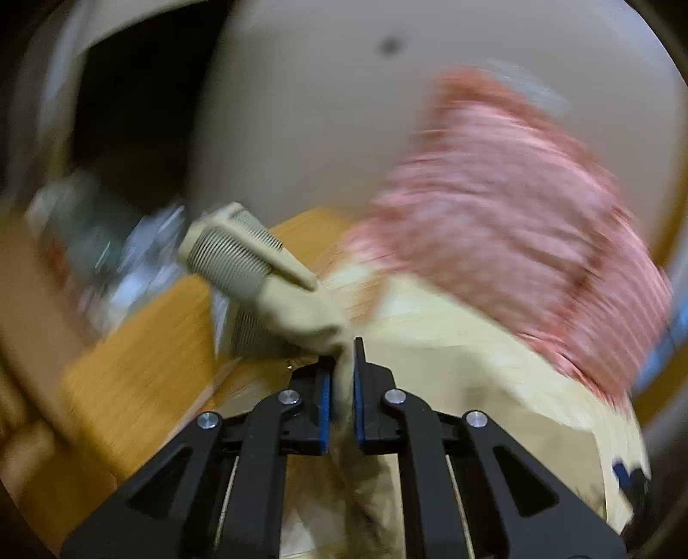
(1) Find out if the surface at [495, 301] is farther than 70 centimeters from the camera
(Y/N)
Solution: N
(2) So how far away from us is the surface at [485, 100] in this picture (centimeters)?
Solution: 38.8 centimeters
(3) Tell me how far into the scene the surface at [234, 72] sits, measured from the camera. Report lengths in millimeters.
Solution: 536 millimeters
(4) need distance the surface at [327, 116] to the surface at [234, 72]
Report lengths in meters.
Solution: 0.347 meters
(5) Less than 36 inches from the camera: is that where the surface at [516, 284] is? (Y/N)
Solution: Y
